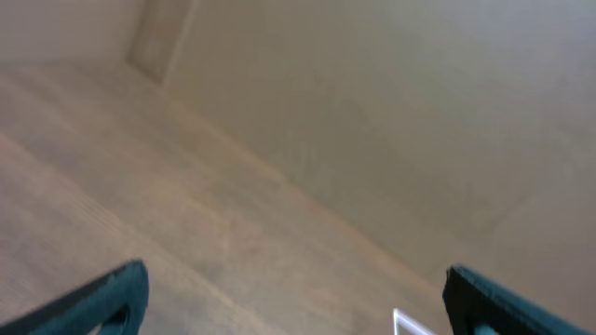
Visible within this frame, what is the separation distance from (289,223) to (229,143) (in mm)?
241

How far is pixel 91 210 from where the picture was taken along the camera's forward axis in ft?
1.274

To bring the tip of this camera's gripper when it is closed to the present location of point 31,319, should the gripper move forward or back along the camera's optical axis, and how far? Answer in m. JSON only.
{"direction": "back", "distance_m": 0.036}

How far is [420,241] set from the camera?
0.723m

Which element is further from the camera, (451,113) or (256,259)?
(451,113)

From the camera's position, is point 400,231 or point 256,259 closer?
point 256,259

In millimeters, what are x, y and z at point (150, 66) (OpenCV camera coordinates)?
(-356, -245, 720)

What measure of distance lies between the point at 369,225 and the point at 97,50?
730 millimetres

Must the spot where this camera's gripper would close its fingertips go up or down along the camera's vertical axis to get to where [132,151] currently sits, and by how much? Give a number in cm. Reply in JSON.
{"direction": "up", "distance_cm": 6.3}

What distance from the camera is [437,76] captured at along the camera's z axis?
583 mm

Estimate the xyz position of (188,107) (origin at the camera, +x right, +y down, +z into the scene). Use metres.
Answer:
(-0.265, -0.146, 0.722)

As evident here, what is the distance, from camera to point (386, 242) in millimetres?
745

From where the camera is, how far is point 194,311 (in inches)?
14.37

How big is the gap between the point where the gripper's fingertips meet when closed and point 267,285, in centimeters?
39.1

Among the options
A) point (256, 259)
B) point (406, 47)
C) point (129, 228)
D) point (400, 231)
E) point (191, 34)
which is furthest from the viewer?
point (400, 231)

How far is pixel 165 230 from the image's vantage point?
1.406 ft

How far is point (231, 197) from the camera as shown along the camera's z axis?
0.564m

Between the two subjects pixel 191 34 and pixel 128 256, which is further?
pixel 191 34

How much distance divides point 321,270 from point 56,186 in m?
0.423

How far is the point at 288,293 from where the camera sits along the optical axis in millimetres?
466

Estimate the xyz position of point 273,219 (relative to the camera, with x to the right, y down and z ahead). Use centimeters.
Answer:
(-5.0, 9.8, 58.6)

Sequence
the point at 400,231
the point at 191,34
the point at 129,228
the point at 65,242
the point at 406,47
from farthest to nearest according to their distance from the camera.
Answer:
the point at 400,231, the point at 191,34, the point at 406,47, the point at 129,228, the point at 65,242

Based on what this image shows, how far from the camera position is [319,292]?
506mm

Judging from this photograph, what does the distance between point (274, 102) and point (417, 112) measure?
1.002 ft

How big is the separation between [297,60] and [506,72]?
1.302ft

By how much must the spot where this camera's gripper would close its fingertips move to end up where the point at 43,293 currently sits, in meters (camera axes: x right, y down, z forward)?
(-0.251, 0.090, 0.200)

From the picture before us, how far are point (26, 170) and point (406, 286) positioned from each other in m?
0.698
